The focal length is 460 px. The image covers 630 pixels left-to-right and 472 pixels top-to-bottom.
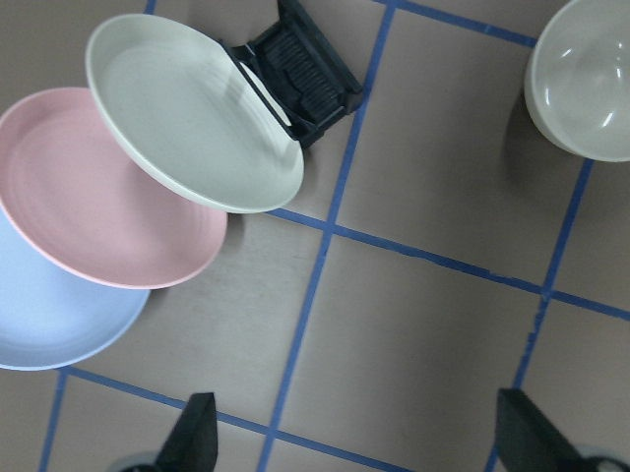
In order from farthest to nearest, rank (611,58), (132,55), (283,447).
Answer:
1. (283,447)
2. (611,58)
3. (132,55)

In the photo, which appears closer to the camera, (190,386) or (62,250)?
(62,250)

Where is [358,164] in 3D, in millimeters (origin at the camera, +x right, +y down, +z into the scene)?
(43, -77, 480)

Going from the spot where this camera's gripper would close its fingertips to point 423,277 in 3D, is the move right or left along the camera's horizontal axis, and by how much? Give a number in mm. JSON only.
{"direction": "right", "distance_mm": 101}

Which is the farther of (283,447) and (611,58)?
(283,447)

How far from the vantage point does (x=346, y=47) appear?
471 millimetres

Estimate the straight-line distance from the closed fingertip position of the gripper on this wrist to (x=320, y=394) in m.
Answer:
0.364

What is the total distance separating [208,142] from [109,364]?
28.6 centimetres

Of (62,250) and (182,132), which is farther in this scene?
(182,132)

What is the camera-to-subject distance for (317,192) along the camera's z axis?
484 mm

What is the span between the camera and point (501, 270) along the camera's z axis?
1.594ft

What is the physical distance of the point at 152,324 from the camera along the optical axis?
0.504 meters

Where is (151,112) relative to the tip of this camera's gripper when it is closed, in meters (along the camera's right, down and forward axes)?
(-0.147, -0.159, 0.210)

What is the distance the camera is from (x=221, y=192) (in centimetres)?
37.1

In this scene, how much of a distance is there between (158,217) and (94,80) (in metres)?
0.138

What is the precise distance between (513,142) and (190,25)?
35.5 centimetres

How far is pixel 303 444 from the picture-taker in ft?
1.678

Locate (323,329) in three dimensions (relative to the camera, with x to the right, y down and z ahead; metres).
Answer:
(0.006, 0.101, 0.498)

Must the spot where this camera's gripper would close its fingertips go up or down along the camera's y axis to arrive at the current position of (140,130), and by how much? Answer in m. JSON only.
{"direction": "up", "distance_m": 0.140}

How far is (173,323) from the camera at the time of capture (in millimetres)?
503

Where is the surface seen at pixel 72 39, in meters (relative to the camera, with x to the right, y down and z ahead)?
(-0.257, -0.208, 0.477)

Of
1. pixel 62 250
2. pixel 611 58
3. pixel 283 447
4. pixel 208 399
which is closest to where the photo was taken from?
pixel 208 399

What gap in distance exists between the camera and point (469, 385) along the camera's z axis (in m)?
0.499

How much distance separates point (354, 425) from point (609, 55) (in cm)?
46.4

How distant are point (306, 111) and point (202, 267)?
189mm

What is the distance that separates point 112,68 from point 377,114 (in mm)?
252

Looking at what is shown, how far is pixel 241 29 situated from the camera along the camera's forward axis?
1.541ft
